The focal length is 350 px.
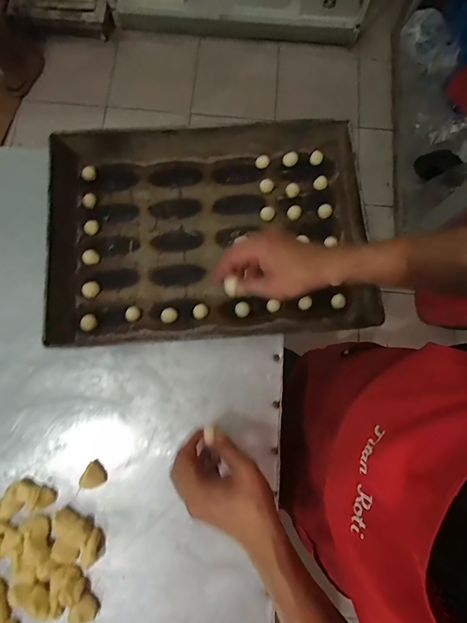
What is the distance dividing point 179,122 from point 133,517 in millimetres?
1825

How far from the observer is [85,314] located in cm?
56.3

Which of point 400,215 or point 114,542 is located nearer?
point 114,542

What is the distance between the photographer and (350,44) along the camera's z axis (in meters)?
1.715

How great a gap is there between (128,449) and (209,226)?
1.257 feet

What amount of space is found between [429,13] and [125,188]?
1.581 m

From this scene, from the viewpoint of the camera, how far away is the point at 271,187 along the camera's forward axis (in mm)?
615

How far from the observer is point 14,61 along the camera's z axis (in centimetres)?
162.1

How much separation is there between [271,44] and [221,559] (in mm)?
2108

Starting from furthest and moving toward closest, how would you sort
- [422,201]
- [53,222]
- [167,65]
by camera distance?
[167,65], [422,201], [53,222]

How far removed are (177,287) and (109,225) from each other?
16.7cm

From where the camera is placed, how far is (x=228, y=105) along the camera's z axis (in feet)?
6.553

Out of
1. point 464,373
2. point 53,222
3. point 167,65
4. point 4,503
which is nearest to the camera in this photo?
point 464,373

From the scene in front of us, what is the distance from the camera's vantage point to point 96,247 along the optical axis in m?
0.599

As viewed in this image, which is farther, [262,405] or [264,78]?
[264,78]

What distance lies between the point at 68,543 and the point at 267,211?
581 mm

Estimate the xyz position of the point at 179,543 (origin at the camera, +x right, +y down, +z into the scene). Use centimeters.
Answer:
(-7.9, 33.7, 51.0)

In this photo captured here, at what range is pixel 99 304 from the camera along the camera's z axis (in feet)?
1.892

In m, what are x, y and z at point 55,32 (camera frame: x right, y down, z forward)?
(-0.834, -1.303, 1.635)

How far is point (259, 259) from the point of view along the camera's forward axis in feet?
1.434

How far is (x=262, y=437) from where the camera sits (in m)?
0.560

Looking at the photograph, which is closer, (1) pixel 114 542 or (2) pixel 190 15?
(1) pixel 114 542

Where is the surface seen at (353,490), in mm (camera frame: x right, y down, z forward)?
(111, 167, 325)
